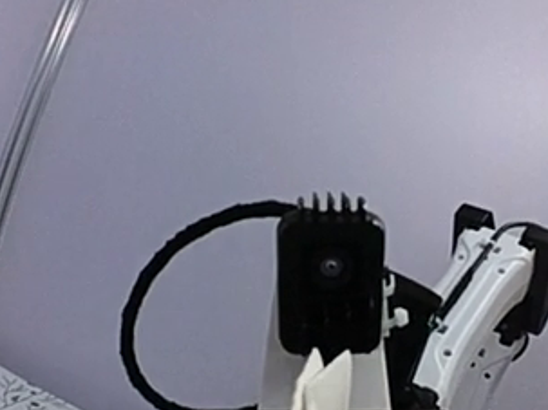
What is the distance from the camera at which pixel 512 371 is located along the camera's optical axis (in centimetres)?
77.5

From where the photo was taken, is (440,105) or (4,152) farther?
(4,152)

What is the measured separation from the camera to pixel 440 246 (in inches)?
32.26

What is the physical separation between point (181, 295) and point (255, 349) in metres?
0.137

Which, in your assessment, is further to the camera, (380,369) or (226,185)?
(226,185)

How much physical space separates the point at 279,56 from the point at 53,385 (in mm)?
632

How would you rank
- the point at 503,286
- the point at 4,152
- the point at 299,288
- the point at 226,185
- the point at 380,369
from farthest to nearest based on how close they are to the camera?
1. the point at 4,152
2. the point at 226,185
3. the point at 503,286
4. the point at 380,369
5. the point at 299,288

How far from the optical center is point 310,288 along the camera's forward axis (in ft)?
0.666

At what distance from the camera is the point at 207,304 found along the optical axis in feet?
2.905

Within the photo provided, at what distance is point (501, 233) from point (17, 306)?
800mm

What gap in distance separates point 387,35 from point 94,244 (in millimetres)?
549

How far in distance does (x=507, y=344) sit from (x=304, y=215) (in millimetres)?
385

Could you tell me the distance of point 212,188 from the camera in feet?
2.972

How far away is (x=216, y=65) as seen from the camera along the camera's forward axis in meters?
0.929

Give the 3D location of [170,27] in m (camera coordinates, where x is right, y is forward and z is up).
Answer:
(-0.167, 0.957, 0.284)

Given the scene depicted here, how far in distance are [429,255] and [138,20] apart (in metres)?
0.594

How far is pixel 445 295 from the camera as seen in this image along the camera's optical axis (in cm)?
43.0

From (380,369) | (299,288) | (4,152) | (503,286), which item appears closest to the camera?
(299,288)

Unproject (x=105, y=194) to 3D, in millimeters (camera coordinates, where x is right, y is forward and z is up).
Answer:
(-265, 948, 17)

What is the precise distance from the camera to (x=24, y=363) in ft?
3.114

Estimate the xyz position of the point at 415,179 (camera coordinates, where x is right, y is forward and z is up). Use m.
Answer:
(0.195, 0.837, 0.035)

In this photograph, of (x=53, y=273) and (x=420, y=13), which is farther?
(x=53, y=273)

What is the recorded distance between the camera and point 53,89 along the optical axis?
99.8 cm
